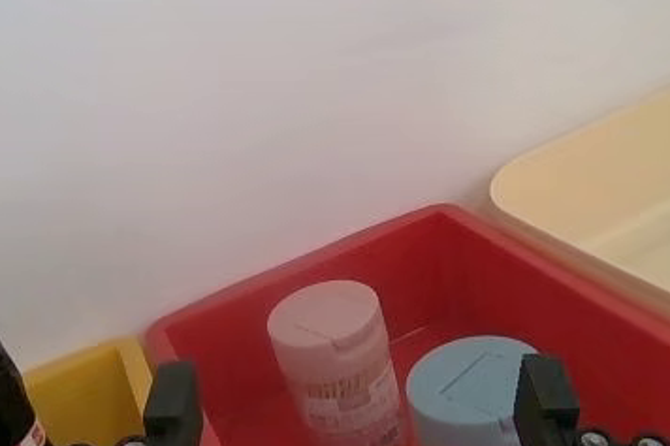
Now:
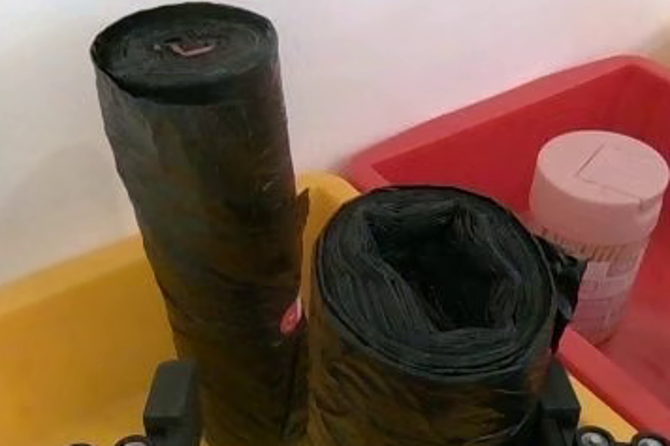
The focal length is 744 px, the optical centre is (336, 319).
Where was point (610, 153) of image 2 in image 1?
[336, 301]
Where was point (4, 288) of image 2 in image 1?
out of view
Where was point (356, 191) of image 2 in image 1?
[148, 350]
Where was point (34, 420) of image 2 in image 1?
out of view
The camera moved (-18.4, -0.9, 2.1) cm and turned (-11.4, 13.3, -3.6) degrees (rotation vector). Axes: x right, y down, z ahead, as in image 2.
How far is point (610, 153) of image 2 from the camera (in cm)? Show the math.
Match in image 1: (336, 301)
Lens distortion: small
Without the rotation = (336, 301) rotated by (11.4, -13.3, 3.6) degrees = (163, 141)
Parallax in x = 163 - 610 = -447 px
Pixels from centre = 163 - 336 = -173 px
Depth = (focal length × move right - pixels from centre × move ahead) / parallax = (744 × (-18.4) - (-173) × 2.1) / (-447) = (-13689.6 - (-363.3)) / (-447) = -13326.3 / (-447) = 29.8 cm
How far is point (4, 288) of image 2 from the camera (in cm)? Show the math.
Match in image 1: out of view, so can't triangulate
Depth by eye ≈ 25.5 cm
